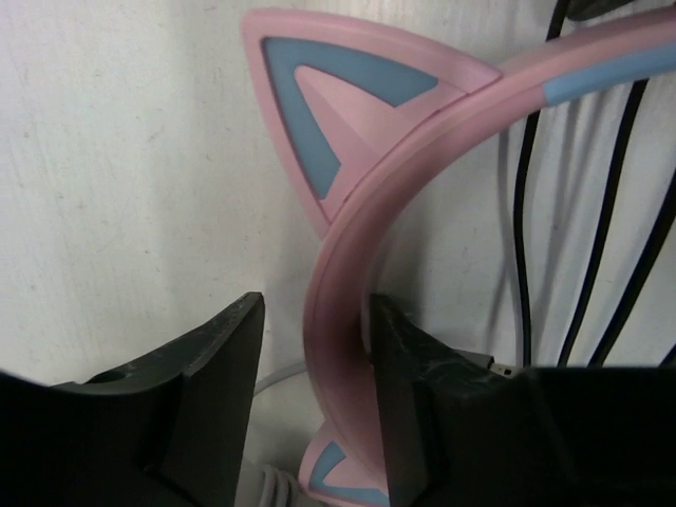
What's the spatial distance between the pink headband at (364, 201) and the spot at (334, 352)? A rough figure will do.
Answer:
0.05 m
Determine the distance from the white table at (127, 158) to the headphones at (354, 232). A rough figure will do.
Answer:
0.10 m
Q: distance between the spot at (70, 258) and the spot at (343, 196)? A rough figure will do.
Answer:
0.14 m
